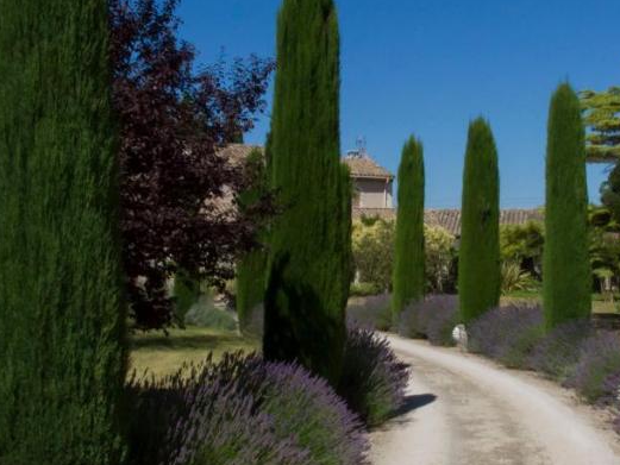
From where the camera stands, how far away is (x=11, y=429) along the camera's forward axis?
15.8 feet

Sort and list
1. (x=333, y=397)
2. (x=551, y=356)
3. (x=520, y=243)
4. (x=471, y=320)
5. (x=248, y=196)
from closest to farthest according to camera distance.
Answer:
(x=333, y=397), (x=248, y=196), (x=551, y=356), (x=471, y=320), (x=520, y=243)

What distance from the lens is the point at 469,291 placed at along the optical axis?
18197mm

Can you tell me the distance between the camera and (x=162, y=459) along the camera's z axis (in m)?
5.47

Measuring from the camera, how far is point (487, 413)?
1020 centimetres

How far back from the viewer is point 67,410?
484 cm

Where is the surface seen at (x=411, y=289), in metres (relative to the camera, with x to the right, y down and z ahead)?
(2.90, 1.62, 21.80)

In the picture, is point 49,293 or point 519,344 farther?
point 519,344

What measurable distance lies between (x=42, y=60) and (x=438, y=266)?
2471 cm

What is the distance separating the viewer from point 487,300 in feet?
59.4

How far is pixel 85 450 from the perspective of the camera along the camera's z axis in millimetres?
4891

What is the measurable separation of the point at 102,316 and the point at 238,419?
149 centimetres

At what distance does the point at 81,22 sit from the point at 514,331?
40.3 ft

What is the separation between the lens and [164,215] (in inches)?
270

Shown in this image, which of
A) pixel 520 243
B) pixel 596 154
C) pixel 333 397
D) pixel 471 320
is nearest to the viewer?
pixel 333 397

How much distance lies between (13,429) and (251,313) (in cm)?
1591

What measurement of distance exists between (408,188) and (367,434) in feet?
44.2

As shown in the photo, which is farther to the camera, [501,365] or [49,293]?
[501,365]

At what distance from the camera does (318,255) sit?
9.13 m

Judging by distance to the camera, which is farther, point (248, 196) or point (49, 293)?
point (248, 196)

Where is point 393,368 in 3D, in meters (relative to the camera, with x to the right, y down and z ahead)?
(1.18, 1.89, 10.74)

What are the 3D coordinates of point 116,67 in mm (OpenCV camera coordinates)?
(-1808, -1565, 7641)

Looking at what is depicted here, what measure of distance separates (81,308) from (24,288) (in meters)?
0.34
